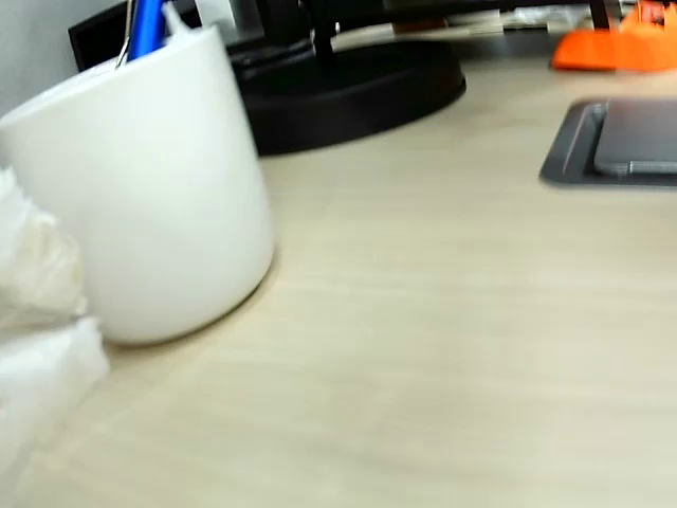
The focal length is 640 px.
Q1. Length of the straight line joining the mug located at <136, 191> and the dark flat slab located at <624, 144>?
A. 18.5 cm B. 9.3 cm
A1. A. 18.5 cm

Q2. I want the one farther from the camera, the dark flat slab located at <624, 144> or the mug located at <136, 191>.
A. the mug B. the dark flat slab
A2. B. the dark flat slab

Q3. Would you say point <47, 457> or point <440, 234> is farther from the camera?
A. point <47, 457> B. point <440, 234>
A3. B. point <440, 234>

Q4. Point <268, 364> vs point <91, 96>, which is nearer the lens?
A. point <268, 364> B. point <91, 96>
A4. B. point <91, 96>

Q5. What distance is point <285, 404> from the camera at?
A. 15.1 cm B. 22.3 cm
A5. A. 15.1 cm

